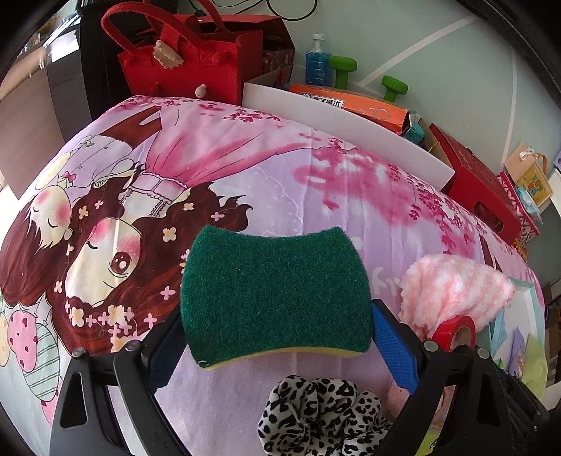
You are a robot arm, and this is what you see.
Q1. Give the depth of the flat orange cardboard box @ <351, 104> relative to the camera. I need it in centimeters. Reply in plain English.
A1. The distance between the lens and the flat orange cardboard box @ <351, 104> is 29.8 cm.

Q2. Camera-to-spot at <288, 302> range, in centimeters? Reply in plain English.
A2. The z-distance from the camera to the spot at <288, 302> is 9.7 cm.

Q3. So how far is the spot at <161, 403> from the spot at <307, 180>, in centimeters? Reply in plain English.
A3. The straight-line distance between the spot at <161, 403> and the spot at <307, 180> is 23.2 cm.

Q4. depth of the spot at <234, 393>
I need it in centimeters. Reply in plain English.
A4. The depth of the spot at <234, 393> is 10.6 cm.

